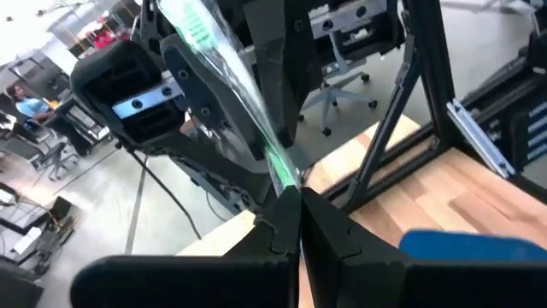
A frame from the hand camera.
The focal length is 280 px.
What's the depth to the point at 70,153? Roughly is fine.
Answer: It's roughly 4.8 m from the lens.
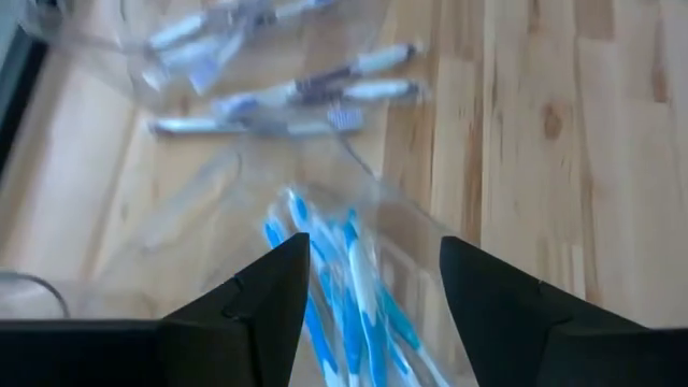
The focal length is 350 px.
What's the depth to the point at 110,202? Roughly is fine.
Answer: It's roughly 0.3 m from the lens.
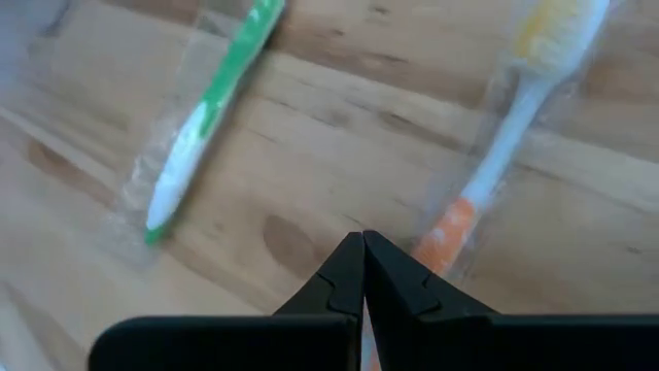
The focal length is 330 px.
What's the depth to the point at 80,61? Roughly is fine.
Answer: It's roughly 0.2 m from the lens.
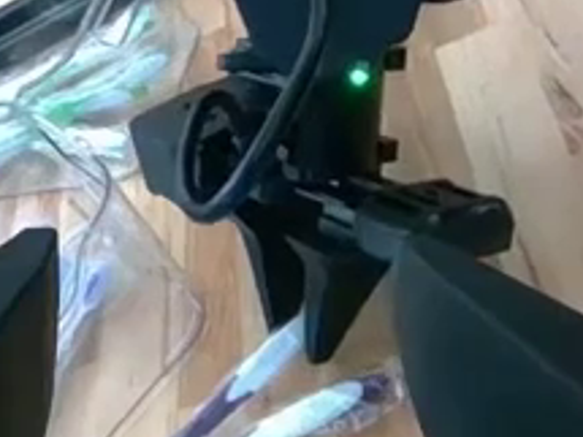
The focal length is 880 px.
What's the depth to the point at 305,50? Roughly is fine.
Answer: It's roughly 0.3 m from the lens.
